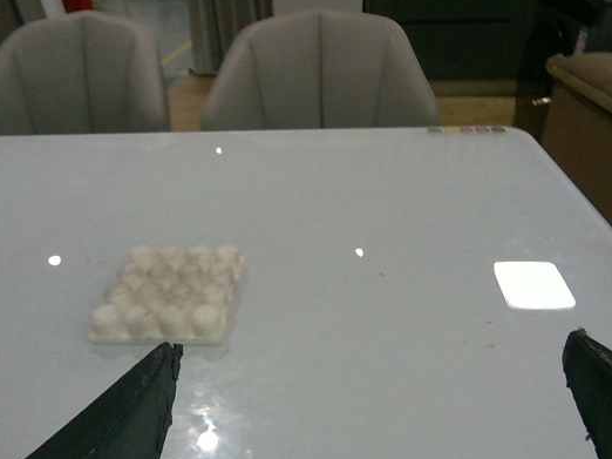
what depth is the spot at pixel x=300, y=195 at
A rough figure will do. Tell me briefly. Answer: Measured from the camera, the spot at pixel x=300, y=195 is 68 centimetres away.
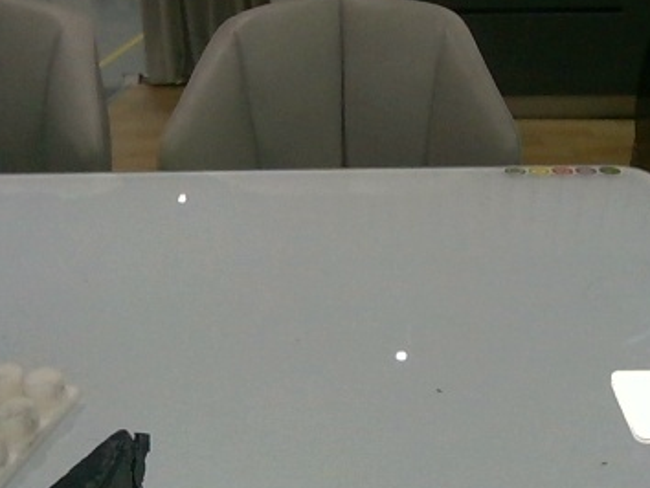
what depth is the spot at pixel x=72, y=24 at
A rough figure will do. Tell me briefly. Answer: Measured from the camera, the spot at pixel x=72, y=24 is 104 centimetres away.
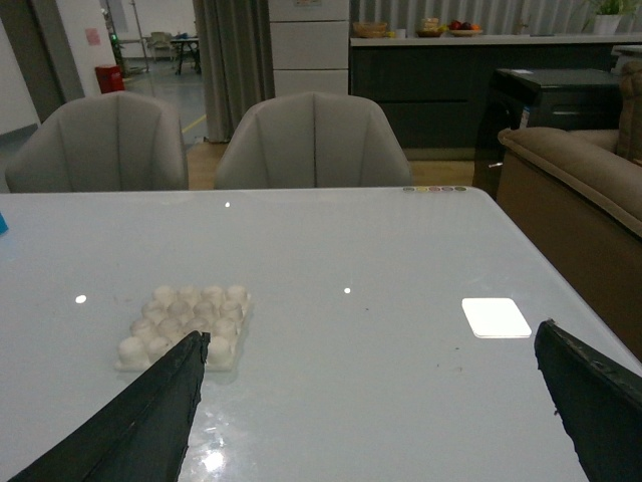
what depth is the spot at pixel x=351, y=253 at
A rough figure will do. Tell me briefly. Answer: Measured from the camera, the spot at pixel x=351, y=253 is 66 centimetres away.
